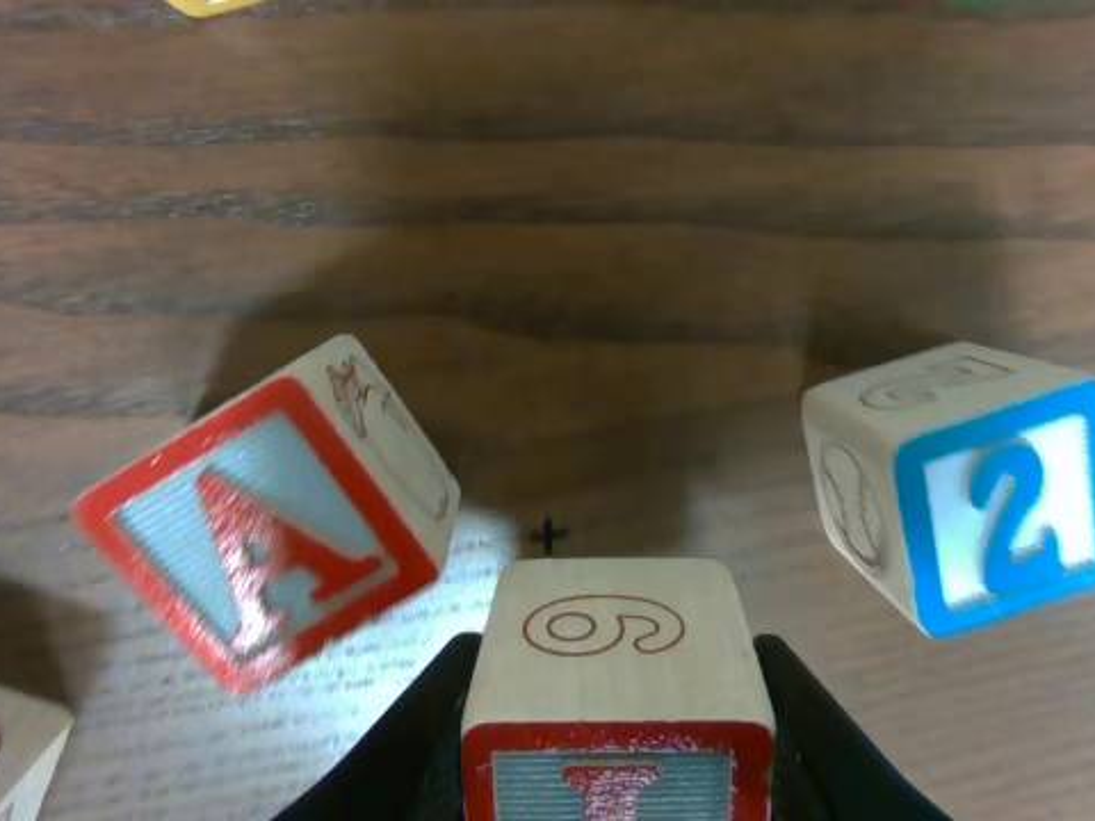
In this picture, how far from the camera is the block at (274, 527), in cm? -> 8.3 centimeters
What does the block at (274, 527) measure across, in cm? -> 3.9 centimeters
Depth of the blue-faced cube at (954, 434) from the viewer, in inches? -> 3.6 inches
